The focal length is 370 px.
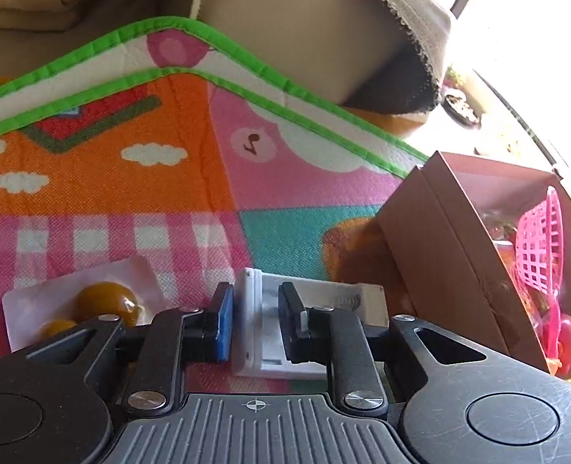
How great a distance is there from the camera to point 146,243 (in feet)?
0.57

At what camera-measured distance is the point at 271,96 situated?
27.9 cm

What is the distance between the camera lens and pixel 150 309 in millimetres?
155

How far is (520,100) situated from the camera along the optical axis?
1.91 m

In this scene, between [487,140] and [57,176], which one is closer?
[57,176]

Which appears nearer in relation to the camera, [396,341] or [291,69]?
[396,341]

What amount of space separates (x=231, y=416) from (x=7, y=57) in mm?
441

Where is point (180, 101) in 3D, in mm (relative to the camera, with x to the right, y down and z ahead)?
(-72, -90, 236)

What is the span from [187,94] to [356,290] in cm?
17.5

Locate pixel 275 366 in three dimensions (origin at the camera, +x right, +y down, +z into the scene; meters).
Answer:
(-0.003, 0.050, 0.129)

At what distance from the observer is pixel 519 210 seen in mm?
311

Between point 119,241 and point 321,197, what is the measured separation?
0.423ft

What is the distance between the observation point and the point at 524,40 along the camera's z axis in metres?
1.76

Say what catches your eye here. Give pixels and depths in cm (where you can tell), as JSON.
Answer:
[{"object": "colourful play mat", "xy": [82, 185], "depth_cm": 17.5}, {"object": "beige sofa", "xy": [278, 3], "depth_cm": 23.4}, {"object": "white plastic case", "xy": [323, 303]}, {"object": "pink cardboard box", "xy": [441, 254], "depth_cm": 19.3}]

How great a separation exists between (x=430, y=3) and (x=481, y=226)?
200mm

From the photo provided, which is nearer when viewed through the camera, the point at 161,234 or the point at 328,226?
the point at 161,234

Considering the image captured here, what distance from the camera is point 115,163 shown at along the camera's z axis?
0.627ft

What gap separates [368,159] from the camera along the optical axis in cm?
28.3
